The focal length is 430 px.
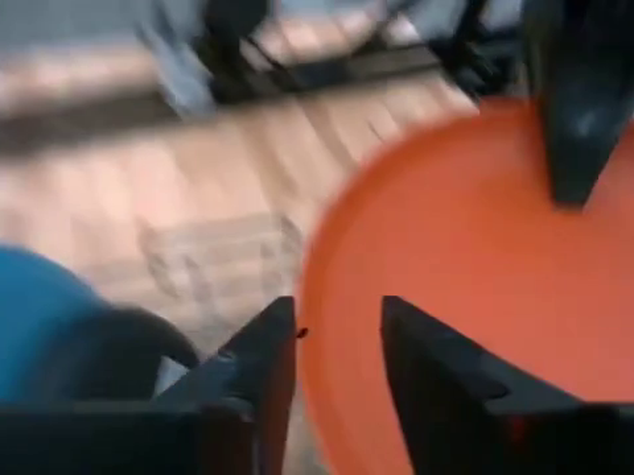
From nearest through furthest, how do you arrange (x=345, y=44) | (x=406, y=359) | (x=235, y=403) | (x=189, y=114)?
(x=235, y=403)
(x=406, y=359)
(x=189, y=114)
(x=345, y=44)

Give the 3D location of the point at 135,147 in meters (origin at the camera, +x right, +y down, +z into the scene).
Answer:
(-0.235, -0.117, 0.546)

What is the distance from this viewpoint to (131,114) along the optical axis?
1.832ft

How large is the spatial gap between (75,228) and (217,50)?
27.4 centimetres

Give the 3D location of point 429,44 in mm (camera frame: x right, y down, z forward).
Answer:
(185, -319, 709)

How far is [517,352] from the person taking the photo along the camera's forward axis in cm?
15.8

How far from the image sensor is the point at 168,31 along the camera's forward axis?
618mm

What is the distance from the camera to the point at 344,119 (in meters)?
0.618

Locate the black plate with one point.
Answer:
(106,356)

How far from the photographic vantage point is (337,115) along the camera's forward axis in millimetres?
619

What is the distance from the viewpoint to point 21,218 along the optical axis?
473 mm

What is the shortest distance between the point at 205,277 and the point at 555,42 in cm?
38.6

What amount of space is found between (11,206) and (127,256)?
152 mm

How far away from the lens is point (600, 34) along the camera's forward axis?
0.175 metres

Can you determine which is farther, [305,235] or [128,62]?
[128,62]

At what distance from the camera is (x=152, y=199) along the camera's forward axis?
1.673 ft

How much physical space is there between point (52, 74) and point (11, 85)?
2.08 inches

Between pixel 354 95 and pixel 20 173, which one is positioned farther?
pixel 354 95
